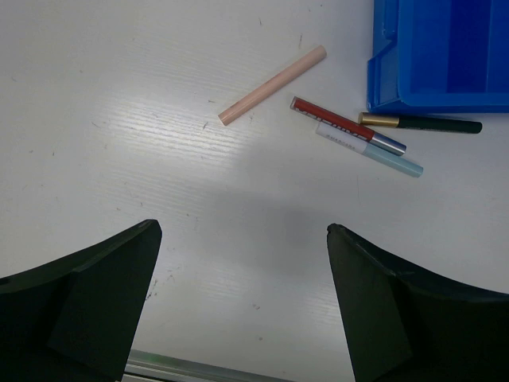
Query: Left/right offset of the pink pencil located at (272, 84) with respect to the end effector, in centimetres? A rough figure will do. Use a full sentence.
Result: For the fingers to line up with the pink pencil located at (272, 84), the hand should shift 2 centimetres to the right.
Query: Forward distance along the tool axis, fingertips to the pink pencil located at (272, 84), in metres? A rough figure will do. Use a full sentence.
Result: In the pointing direction, the distance still to close between the jaws and the pink pencil located at (272, 84) is 0.21 metres.
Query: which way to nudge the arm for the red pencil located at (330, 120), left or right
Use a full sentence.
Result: For alignment with the red pencil located at (330, 120), the direction of travel is right.
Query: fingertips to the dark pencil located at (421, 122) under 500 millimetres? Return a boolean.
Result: true
